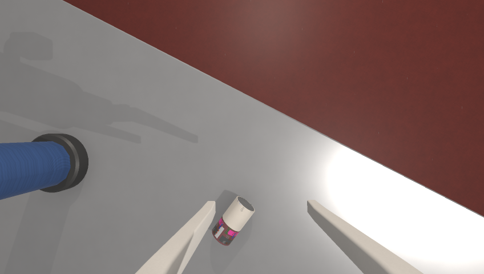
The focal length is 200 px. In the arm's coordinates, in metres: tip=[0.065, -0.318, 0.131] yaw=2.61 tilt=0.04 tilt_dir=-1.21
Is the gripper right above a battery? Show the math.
Battery: at (233, 221)
Going straight down, the gripper lands at: (256, 171)
Offset right in the image ≈ -0.034 m
Offset up in the image ≈ -0.062 m
Image right, in the arm's axes = (cos(yaw), sin(yaw)) = (cos(2.61), sin(2.61)) = (-0.862, 0.507)
Image up, in the arm's axes = (-sin(yaw), cos(yaw)) = (-0.507, -0.862)
Move = offset right × image right + offset up × image up = -0.034 × (-0.862, 0.507) + (-0.062) × (-0.507, -0.862) = (0.061, 0.036) m
New position = tip + move = (0.065, -0.318) + (0.061, 0.036) = (0.126, -0.282) m
Length of the move = √(0.061² + 0.036²) = 0.071 m
Lined up (within 0.02 m)? 0.071 ≥ 0.02, so no
